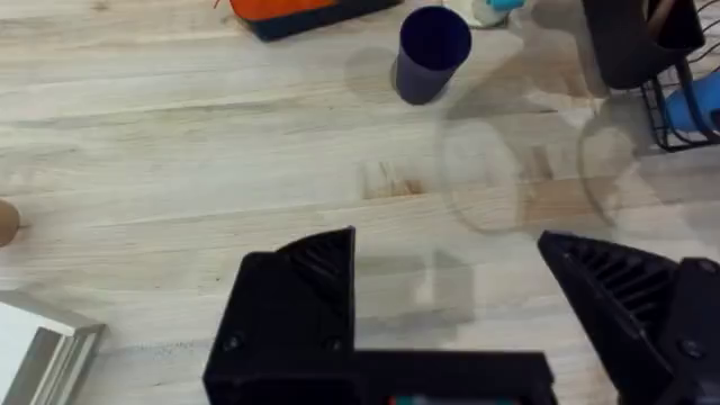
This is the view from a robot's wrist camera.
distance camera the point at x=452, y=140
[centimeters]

51.4 centimeters

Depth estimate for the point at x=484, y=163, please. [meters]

0.510 meters

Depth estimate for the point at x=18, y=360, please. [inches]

15.9 inches

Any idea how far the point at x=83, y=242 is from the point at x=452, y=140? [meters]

0.454 meters

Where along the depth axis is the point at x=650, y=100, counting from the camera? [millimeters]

537 millimeters

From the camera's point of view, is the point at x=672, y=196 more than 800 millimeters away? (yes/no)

no

